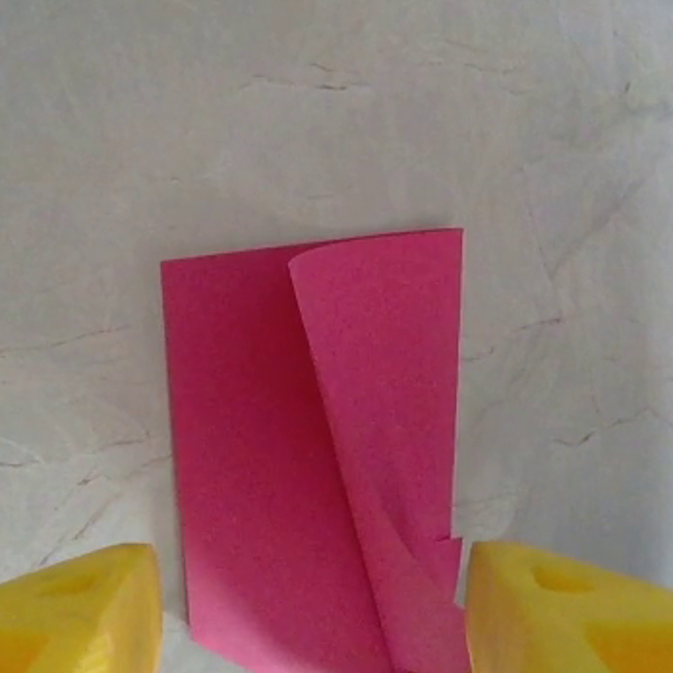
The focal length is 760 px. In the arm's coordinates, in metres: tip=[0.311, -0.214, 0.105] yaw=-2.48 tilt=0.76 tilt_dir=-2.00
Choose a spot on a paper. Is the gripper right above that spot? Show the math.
Paper: pixel (310, 352)
Where the gripper would land: (45, 426)
Offset right in the picture ≈ 0.070 m
Offset up in the picture ≈ 0.007 m
Picture right, in the arm's axes = (cos(yaw), sin(yaw)) = (cos(-2.48), sin(-2.48)) = (-0.789, -0.614)
Picture up, in the arm's axes = (-sin(yaw), cos(yaw)) = (0.614, -0.789)
Move = offset right * picture right + offset up * picture up = 0.070 * (-0.789, -0.614) + 0.007 * (0.614, -0.789) = (-0.051, -0.049) m
Target = tip + move = (0.311, -0.214) + (-0.051, -0.049) = (0.260, -0.263) m
Distance to move = sqrt((-0.051)^2 + (-0.049)^2) = 0.071 m
Lined up (within 0.02 m)? 0.071 >= 0.02, so no
